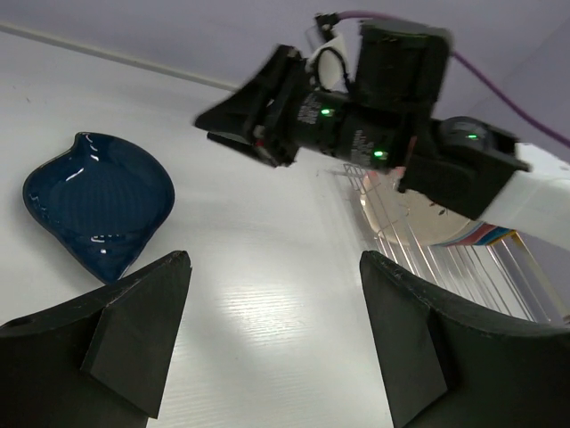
further back: point x=346, y=33 or point x=84, y=145: point x=346, y=33
farther from lens, point x=316, y=410 or point x=270, y=34: point x=270, y=34
point x=260, y=25 → point x=84, y=145 length: 39.4 cm
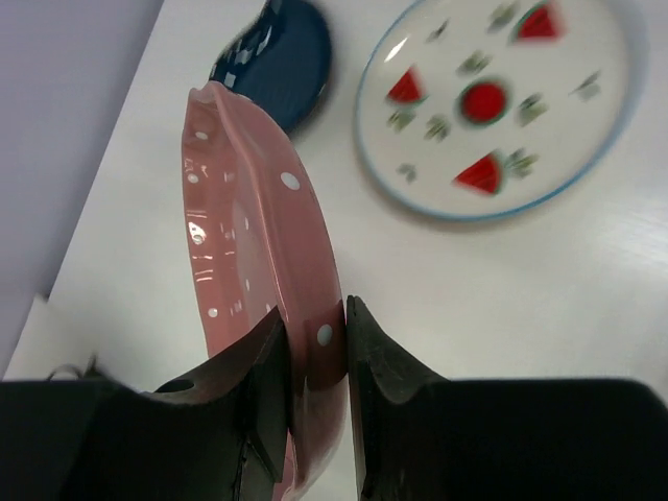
further back: point x=423, y=215 or point x=587, y=260: point x=423, y=215
farther from lens, point x=69, y=296 or point x=535, y=223: point x=69, y=296
point x=137, y=253 → point x=535, y=223 length: 46.0 cm
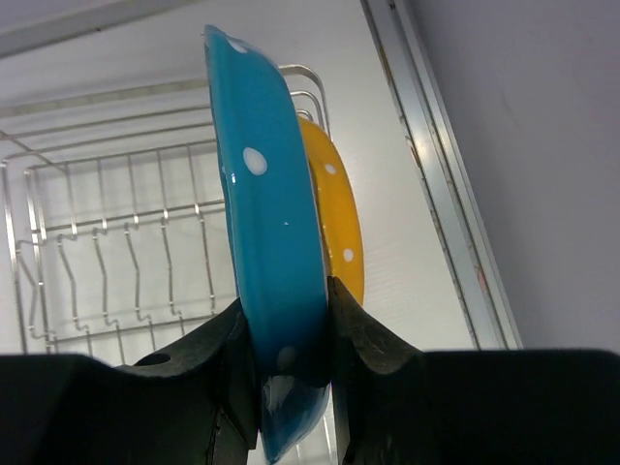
farther from lens, point x=366, y=32 or point x=257, y=102: point x=366, y=32
point x=127, y=144 → point x=366, y=32 length: 28.4 cm
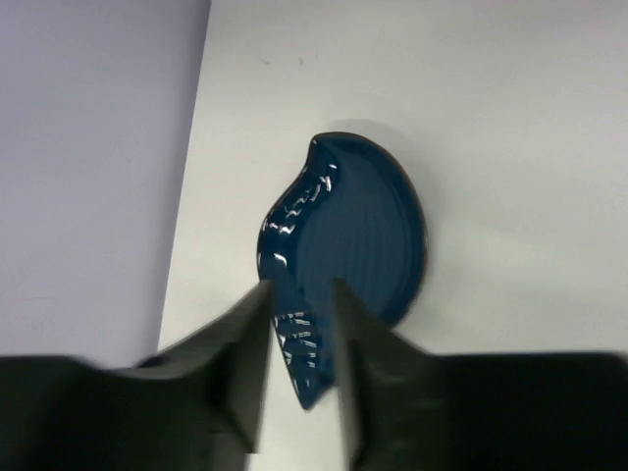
farther from lens, point x=139, y=286 or point x=34, y=105: point x=139, y=286
point x=354, y=442 → point x=139, y=286 length: 50.5 cm
